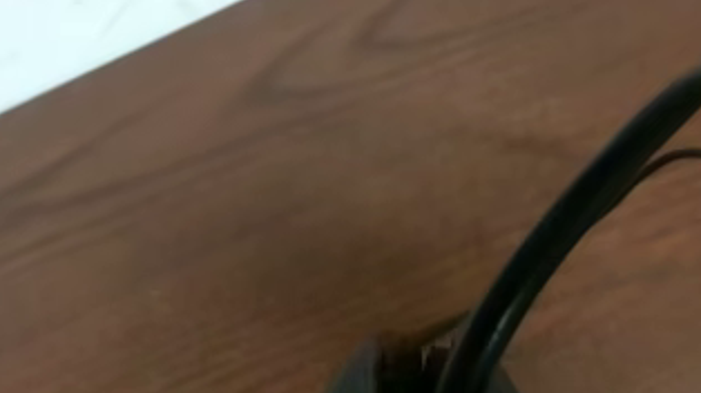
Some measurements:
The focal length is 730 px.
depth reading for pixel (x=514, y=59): 18.7 inches.
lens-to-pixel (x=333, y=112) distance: 19.6 inches.
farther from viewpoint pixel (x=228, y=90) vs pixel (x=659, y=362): Pixel (x=228, y=90).
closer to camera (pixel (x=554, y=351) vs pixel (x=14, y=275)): Pixel (x=554, y=351).
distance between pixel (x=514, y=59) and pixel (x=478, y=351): 16.6 inches.
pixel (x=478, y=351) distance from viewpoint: 3.2 inches.
